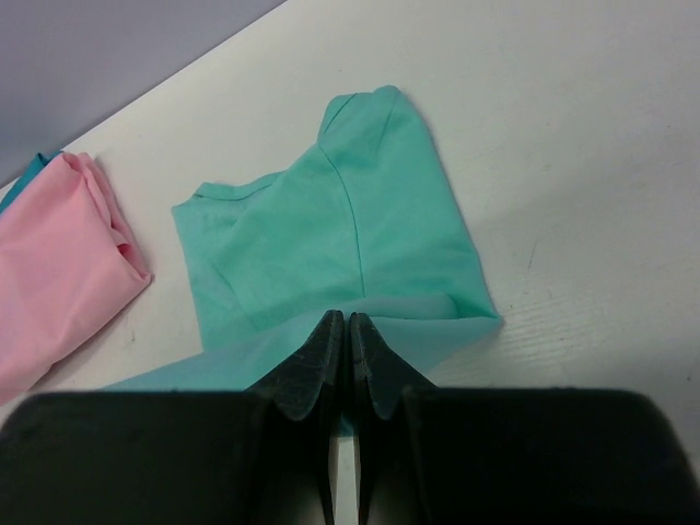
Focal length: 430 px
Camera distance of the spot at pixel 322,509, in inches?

The depth is 3.3in.

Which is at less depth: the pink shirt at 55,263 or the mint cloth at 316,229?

That's the mint cloth.

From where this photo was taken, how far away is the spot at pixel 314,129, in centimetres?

About 37.1cm.

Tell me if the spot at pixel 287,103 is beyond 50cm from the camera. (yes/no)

no

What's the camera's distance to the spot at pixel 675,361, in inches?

That's 8.9in.

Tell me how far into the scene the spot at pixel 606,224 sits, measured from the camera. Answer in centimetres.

Around 25.4cm.

